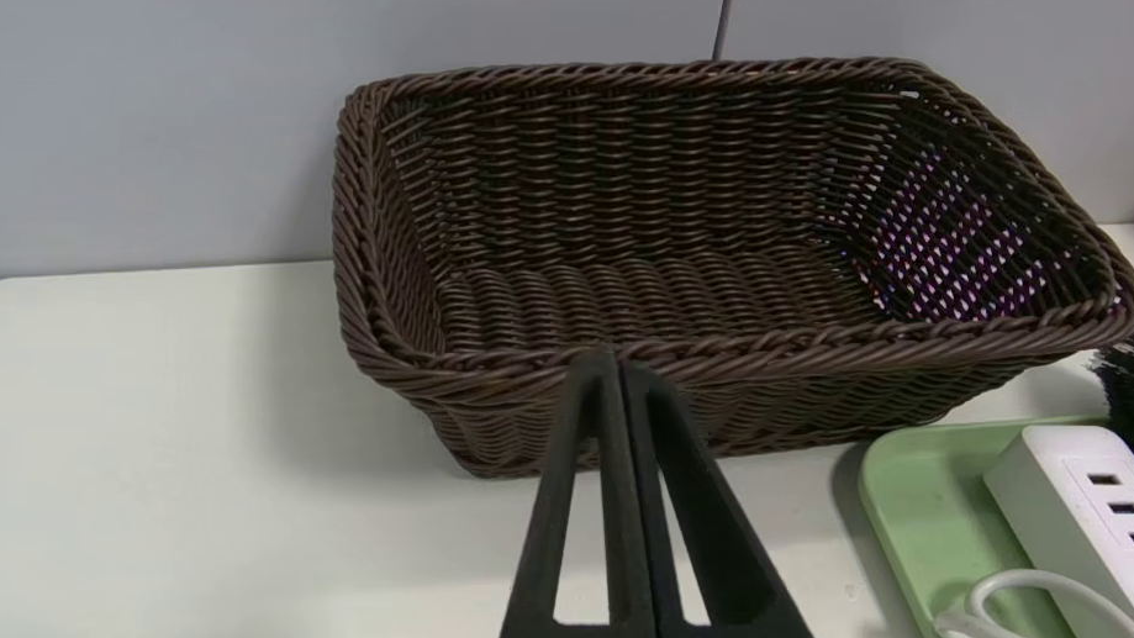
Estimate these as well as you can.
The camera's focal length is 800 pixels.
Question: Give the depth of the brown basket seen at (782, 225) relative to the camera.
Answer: 44.5 cm

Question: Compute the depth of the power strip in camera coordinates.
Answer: 29.5 cm

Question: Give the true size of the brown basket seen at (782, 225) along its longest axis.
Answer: 29.6 cm

